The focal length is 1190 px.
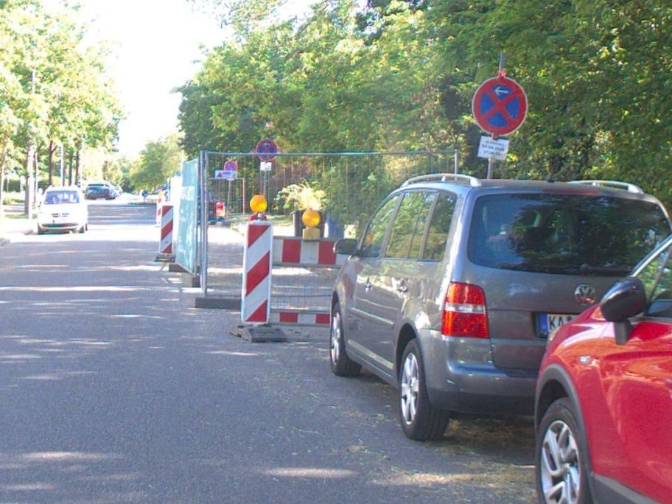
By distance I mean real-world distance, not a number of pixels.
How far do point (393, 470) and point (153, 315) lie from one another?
8.22 m

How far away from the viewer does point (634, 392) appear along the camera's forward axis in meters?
4.84

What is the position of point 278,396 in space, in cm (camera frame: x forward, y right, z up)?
(910, -44, -104)

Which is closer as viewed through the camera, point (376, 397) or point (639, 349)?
point (639, 349)

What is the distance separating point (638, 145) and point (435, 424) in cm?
680

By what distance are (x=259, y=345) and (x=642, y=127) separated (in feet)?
15.3

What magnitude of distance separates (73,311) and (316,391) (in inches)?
252

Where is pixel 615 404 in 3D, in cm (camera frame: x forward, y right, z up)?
(507, 115, -60)

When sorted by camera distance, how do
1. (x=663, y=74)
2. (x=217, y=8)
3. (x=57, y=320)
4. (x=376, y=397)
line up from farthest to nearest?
(x=217, y=8) > (x=57, y=320) > (x=663, y=74) > (x=376, y=397)

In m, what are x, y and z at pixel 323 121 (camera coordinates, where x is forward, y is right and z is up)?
(21.86, -0.23, 2.28)

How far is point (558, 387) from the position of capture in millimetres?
5889

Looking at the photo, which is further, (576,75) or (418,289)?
(576,75)

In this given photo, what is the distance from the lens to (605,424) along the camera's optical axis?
515cm

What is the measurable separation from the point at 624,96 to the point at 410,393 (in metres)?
6.20

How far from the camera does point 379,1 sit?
2615 cm

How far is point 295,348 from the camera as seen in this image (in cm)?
1183

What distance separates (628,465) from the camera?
4850 mm

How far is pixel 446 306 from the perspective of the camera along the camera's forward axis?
23.6ft

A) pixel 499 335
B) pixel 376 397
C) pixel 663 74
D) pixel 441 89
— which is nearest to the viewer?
pixel 499 335

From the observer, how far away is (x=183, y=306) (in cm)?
1576

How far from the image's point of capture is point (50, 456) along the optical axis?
6.83 m

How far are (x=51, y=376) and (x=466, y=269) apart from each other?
4116mm

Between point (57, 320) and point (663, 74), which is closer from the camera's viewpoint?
point (663, 74)
